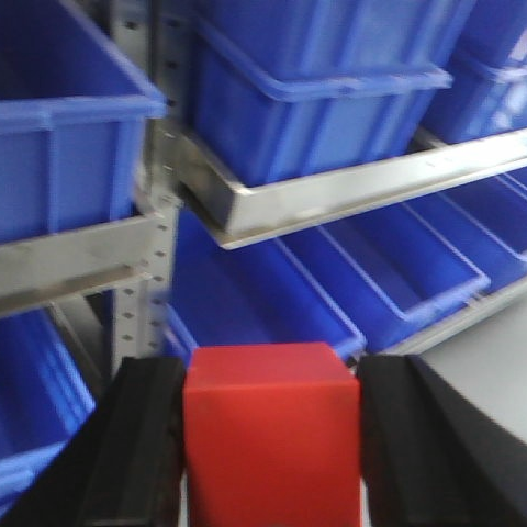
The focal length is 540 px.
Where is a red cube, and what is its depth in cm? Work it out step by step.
Pixel: (271, 408)
Edges: (186, 436), (358, 434)
Size in the image = √((358 - 186)² + (436 - 434)²) = 172 px
Real size ≈ 3.3 cm
Distance from the camera = focal length × real size / size in the image = 540 × 3.3 / 172 = 10.4 cm
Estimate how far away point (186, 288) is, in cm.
132.8
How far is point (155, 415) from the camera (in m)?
0.094
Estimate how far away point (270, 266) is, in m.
1.283
